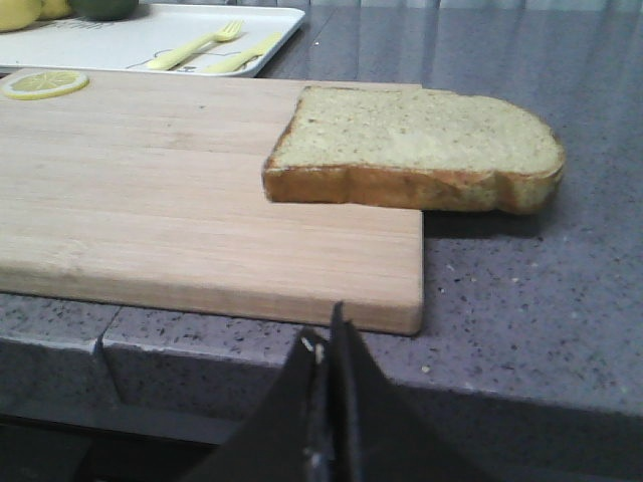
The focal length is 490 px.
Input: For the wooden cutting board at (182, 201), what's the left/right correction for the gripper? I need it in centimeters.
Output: left: 6.9
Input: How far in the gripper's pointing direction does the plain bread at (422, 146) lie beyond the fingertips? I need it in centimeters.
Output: 14.7
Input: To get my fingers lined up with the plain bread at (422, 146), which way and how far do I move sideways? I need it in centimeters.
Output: right: 4.7
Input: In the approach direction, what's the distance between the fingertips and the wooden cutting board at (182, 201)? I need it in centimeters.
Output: 13.0
